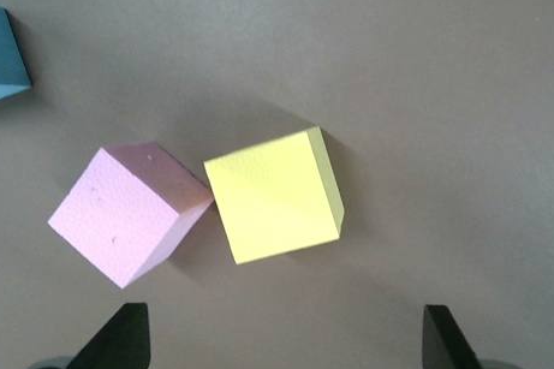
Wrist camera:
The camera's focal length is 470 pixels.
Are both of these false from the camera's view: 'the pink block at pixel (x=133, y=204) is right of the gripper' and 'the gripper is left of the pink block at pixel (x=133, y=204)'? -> Yes.
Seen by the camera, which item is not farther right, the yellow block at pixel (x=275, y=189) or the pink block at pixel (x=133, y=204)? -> The pink block.
